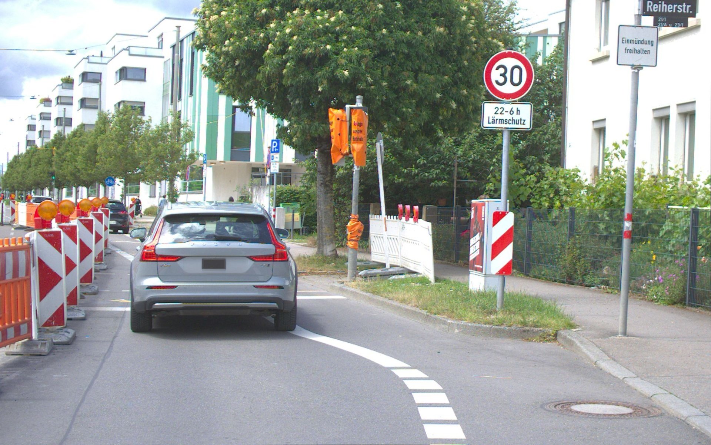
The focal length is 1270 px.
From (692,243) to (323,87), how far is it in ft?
25.9

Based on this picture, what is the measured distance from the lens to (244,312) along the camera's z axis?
43.1ft

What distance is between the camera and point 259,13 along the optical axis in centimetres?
2460

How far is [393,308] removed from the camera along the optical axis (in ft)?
57.6

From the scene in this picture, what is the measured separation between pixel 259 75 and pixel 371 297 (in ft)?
27.2

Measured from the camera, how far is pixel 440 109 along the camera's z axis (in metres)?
25.6

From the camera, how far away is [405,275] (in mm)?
23113

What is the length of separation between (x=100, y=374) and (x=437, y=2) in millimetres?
15325

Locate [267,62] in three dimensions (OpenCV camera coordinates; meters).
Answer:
(-1.67, -3.01, 24.78)

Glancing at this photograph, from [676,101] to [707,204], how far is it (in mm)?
6690

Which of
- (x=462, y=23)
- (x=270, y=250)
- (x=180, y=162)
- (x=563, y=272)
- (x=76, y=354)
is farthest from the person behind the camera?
(x=180, y=162)

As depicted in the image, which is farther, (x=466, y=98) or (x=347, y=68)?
(x=466, y=98)

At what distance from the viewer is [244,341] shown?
44.2 ft

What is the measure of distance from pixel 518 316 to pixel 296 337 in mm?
2602

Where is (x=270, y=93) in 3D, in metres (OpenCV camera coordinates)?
(-1.82, -2.72, 27.89)

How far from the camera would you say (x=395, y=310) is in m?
17.2

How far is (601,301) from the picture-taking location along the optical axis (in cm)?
1785

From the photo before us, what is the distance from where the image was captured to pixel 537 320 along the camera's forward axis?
14032mm

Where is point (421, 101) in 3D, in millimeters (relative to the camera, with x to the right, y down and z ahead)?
(1338, -2248, 24635)

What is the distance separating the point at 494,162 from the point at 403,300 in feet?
52.9

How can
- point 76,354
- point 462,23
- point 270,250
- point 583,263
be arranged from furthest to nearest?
1. point 462,23
2. point 583,263
3. point 270,250
4. point 76,354

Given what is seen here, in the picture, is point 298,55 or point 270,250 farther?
point 298,55
